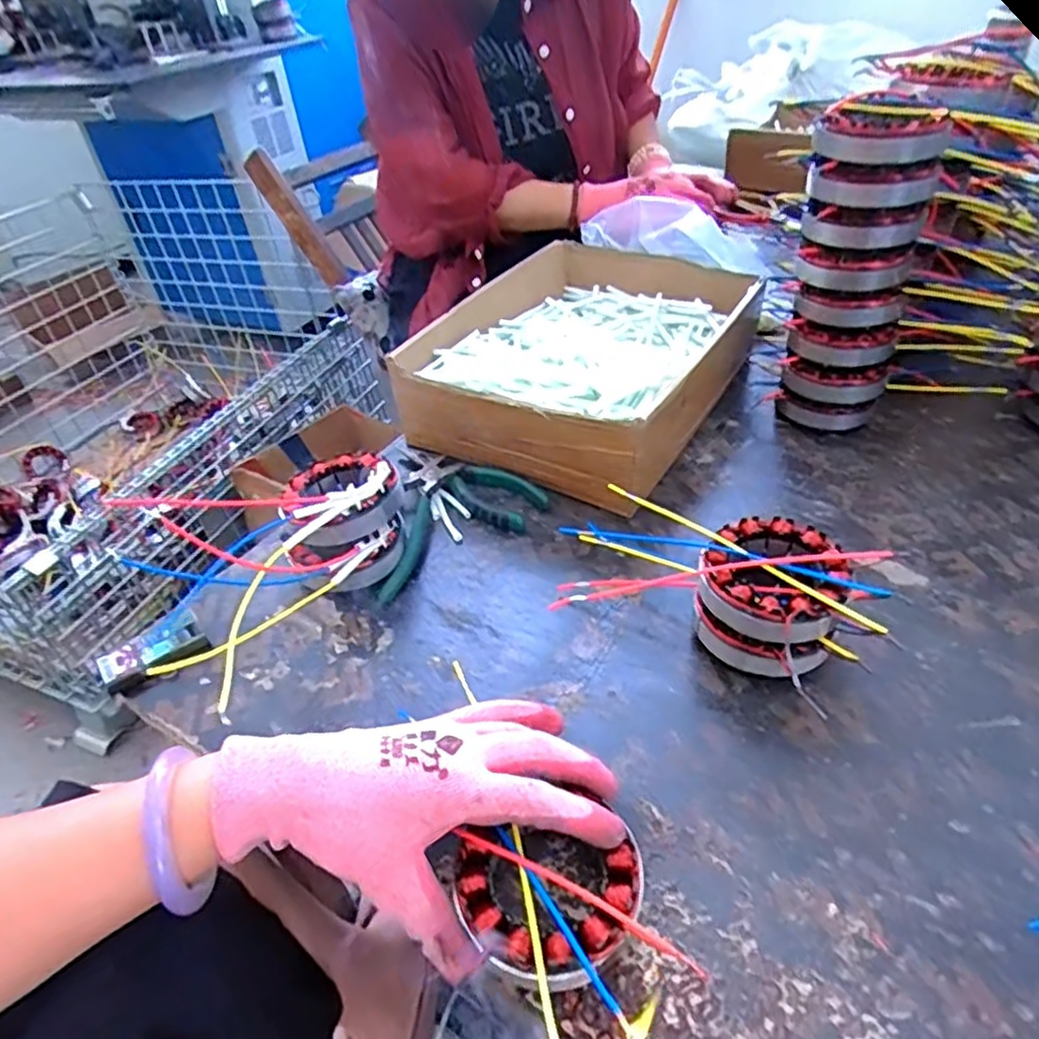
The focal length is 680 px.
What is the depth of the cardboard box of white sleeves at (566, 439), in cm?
65.5
